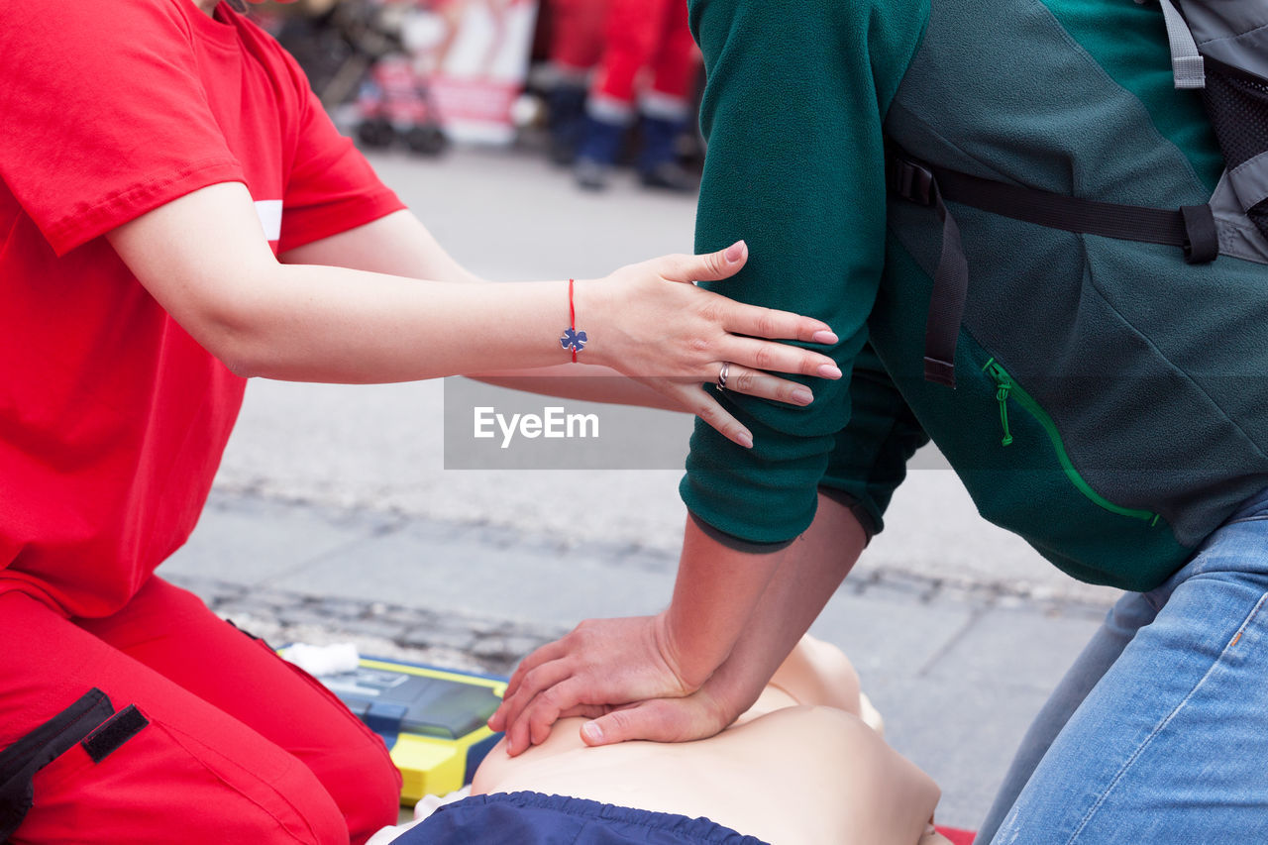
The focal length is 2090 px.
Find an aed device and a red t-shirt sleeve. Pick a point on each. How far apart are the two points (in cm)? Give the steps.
Aed device: pixel (424, 719), depth ≈ 180.0 cm
Red t-shirt sleeve: pixel (329, 180), depth ≈ 167.7 cm
Offset in the image plane ≈ 45.5 cm
Depth offset = 180.0 − 167.7 = 12.3 cm
Straight-line distance = √(offset in the image plane² + depth offset²) = √(45.5² + 12.3²) = 47.1 cm
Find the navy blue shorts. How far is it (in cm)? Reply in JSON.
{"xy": [560, 822], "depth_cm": 126.6}
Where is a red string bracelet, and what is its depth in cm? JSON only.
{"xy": [572, 331], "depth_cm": 133.1}
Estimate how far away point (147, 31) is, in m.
1.354
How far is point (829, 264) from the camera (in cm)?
131.8
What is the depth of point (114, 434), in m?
1.469
